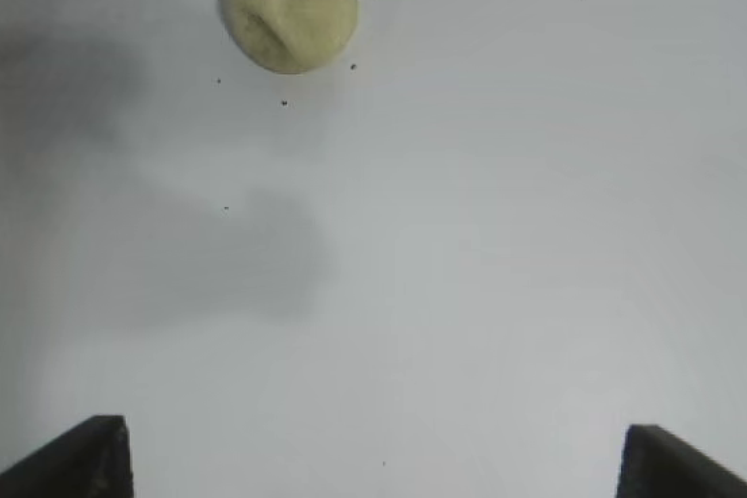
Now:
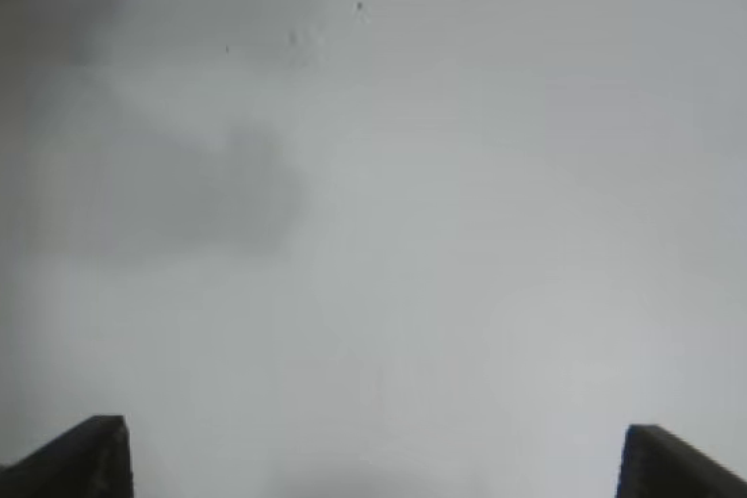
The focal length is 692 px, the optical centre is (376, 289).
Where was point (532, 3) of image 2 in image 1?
[583, 125]
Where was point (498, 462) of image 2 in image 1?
out of view
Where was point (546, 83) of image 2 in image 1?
[591, 246]
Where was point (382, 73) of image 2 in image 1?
[375, 229]
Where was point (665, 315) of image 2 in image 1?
out of view
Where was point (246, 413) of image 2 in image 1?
out of view
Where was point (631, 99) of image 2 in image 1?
[701, 271]
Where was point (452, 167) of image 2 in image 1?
[464, 360]
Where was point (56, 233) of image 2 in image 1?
out of view
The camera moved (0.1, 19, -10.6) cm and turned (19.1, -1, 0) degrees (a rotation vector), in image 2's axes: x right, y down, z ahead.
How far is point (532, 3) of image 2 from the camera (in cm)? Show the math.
Match in image 1: (583, 125)
Lens distortion: small
Corrected for the turn = (583, 125) rotated by (-19.1, 1, 0) degrees = (592, 359)
Parallax in y = 359 - 3 = 356 px
Pixels from centre = 359 - 289 = 70 px
Depth = (focal length * move down - pixels from centre * move ahead) / parallax = (692 * 19 - 70 * (-10.6)) / 356 = (13148 - (-742)) / 356 = 13890 / 356 = 39.0 cm
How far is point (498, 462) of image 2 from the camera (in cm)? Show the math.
Match in image 1: out of view, so can't triangulate
Estimated depth ~ 33.6 cm
